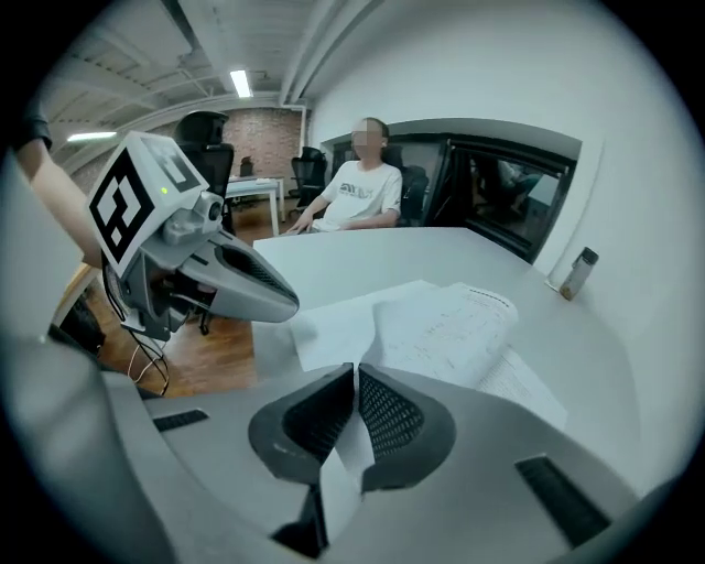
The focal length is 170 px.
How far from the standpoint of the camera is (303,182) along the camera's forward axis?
1.678 meters

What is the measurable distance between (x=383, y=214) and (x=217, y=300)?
935mm

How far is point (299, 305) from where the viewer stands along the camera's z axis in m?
0.155

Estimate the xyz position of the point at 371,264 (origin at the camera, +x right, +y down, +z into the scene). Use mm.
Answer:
(34, -39, 352)

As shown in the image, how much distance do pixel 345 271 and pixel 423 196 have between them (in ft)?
4.810

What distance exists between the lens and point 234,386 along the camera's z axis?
2.304ft

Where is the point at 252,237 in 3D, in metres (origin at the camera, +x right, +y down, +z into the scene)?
(-1.423, -0.636, 2.043)

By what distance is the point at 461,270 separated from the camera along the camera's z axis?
384 mm

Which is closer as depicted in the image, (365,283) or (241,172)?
(365,283)

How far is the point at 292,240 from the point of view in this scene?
16.30 inches

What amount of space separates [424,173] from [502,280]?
1346mm

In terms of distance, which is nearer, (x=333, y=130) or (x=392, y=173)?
(x=392, y=173)

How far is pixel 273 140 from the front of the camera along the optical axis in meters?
2.768

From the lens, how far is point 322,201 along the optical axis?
43.16 inches

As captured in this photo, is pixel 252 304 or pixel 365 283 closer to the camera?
pixel 252 304

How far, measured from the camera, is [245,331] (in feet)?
3.247

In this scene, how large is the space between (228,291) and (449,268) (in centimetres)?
43.5
